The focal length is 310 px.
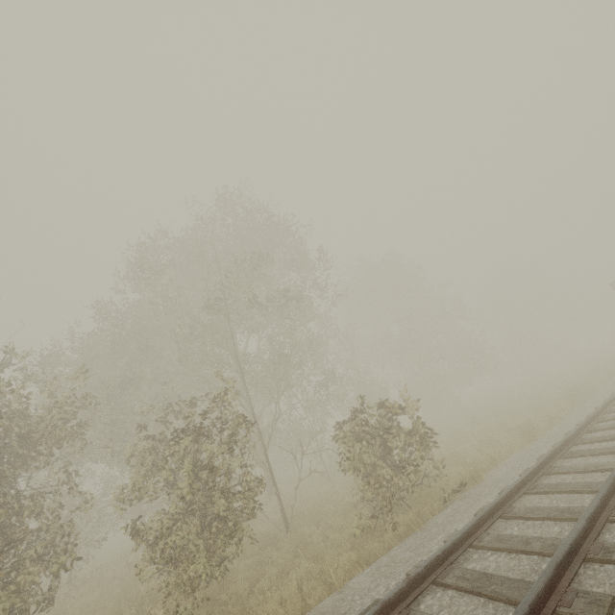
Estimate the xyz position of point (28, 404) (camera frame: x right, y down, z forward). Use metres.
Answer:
(-6.86, 2.37, 7.55)

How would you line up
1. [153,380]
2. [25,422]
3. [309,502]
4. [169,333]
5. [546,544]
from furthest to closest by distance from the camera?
[169,333] → [153,380] → [309,502] → [25,422] → [546,544]

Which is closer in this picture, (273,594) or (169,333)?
(273,594)

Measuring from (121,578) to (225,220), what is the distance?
17722 mm

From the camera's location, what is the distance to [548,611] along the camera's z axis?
9.98ft

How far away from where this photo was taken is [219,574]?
238 inches

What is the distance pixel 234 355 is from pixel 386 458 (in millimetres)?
6190

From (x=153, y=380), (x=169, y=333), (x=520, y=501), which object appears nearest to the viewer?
(x=520, y=501)

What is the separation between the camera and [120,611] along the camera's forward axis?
26.9ft

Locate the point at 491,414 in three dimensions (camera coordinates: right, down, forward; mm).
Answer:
(10763, 6266, 17984)

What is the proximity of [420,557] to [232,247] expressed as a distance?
1802 centimetres

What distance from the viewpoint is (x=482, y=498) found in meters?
6.88

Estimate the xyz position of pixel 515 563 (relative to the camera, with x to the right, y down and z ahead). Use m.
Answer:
(2.74, 3.38, 4.05)

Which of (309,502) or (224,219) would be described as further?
(224,219)

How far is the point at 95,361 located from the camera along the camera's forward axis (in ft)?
53.3

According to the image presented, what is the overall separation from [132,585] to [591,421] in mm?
14581

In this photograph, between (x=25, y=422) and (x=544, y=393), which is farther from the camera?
(x=544, y=393)

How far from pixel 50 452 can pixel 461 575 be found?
8936mm

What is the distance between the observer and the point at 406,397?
29.0 feet

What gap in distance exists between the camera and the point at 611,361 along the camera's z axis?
75.5 ft

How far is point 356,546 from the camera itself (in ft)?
25.4

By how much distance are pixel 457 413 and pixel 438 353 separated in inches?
212
